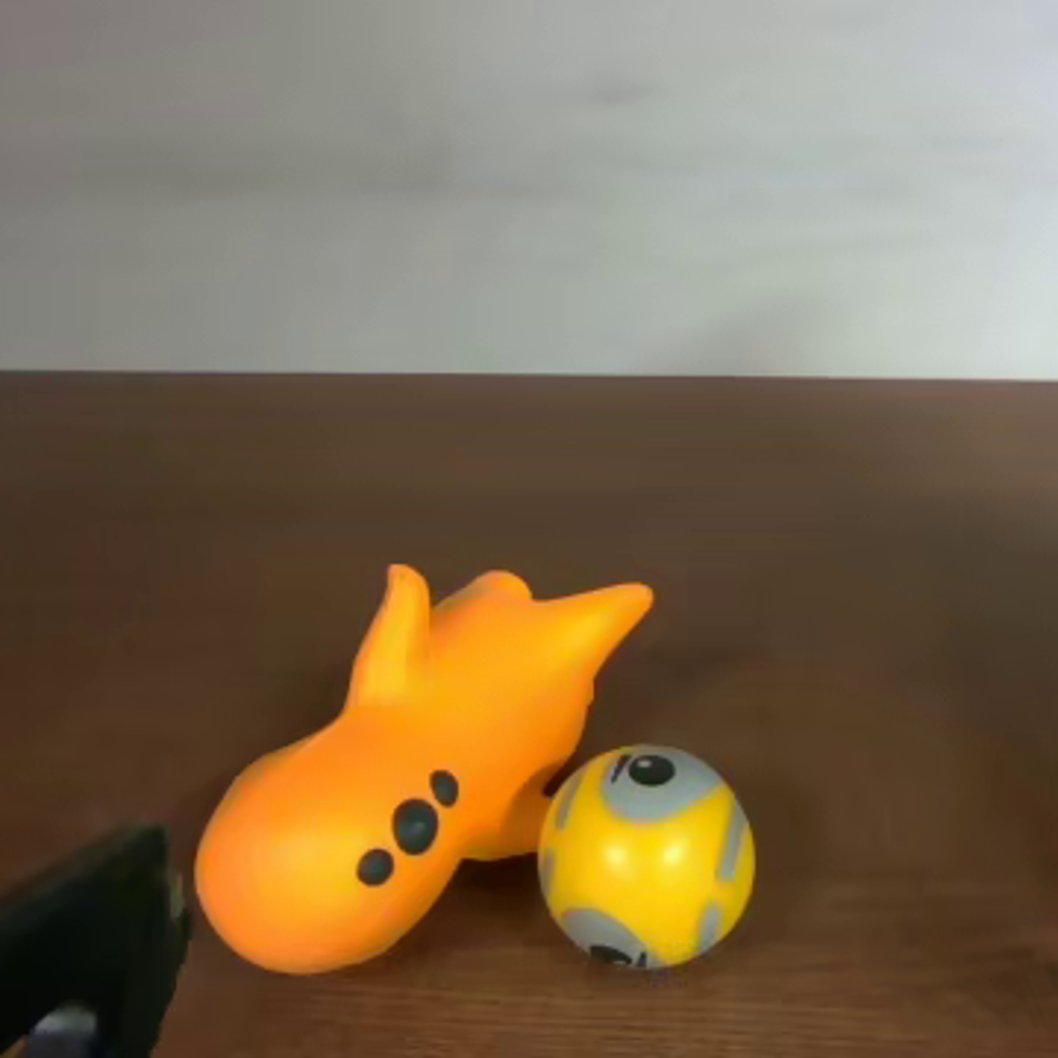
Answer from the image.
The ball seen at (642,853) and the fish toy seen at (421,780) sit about 6.1 centimeters from each other.
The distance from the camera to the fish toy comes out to 25.2 centimeters.
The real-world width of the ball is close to 5.7 centimeters.
